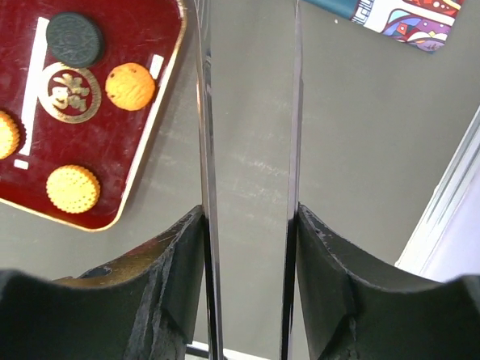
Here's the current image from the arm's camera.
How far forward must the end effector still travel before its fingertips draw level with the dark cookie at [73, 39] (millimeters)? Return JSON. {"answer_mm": 176}
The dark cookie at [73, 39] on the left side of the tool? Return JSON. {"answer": true}
